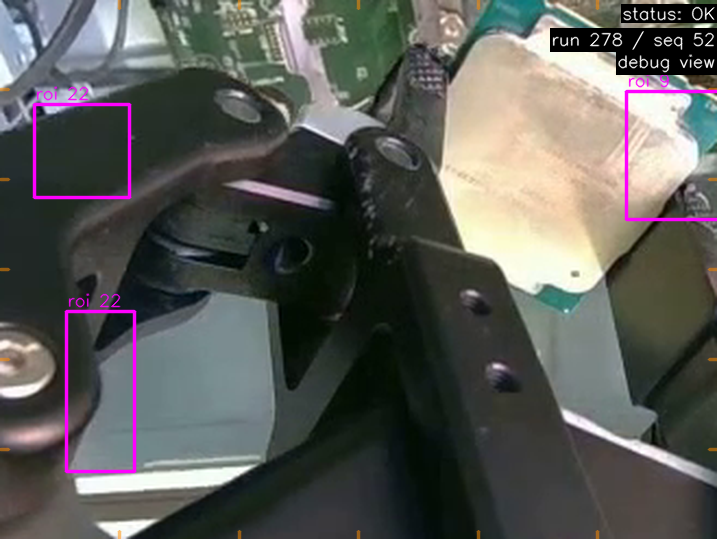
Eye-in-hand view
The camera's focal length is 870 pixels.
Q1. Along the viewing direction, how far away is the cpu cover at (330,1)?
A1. Depth: 12.3 inches.

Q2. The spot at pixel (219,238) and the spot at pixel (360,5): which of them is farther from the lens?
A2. The spot at pixel (360,5) is the farther one.

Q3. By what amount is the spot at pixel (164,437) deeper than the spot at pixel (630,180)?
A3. 5.1 inches, approximately.

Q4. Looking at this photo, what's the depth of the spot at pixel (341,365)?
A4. It's 3.8 inches away.

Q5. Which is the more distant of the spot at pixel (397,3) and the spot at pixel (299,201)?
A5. The spot at pixel (397,3).

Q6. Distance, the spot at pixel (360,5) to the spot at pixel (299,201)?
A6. 8.9 inches

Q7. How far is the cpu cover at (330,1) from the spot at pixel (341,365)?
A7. It comes to 9.5 inches.

